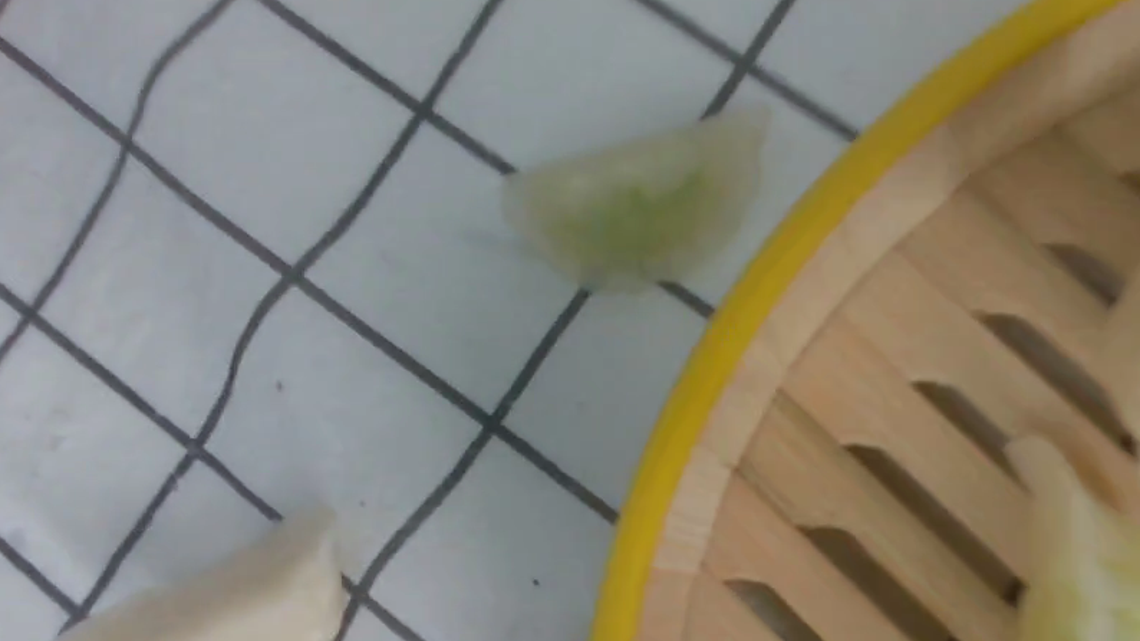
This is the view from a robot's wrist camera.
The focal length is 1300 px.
(1) Tell me the width of the pale green dumpling at (632,209) in the real world. Round it.
Solution: 1in
(2) Depth of the pale green dumpling at (632,209) from the viewer?
1. 4in
2. 9in
Solution: 2
